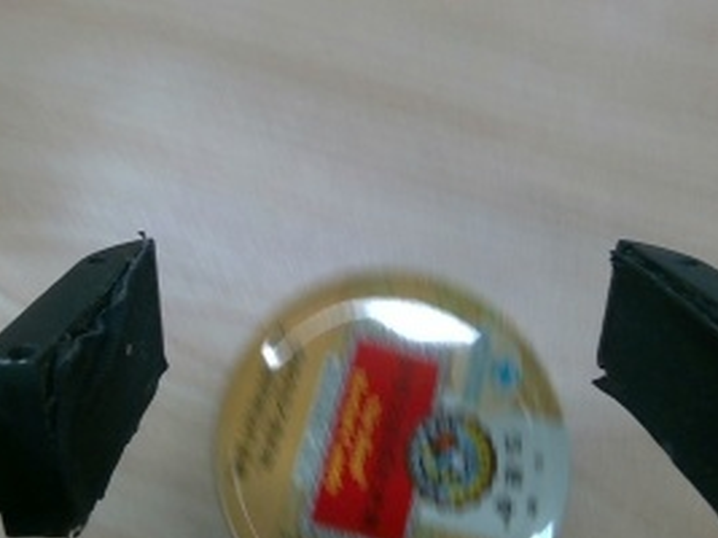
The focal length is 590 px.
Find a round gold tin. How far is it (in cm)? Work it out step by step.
Position in the image: (393, 431)
Edges: (221, 415), (560, 415)
Apparent span = 560 - 221 = 339 px
Physical span ≈ 6.6 cm
Distance from the camera = focal length * physical span / apparent span = 590 * 6.6 / 339 = 11.5 cm
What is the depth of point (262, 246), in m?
0.149
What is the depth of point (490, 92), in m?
0.168
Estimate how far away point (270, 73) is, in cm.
16.4
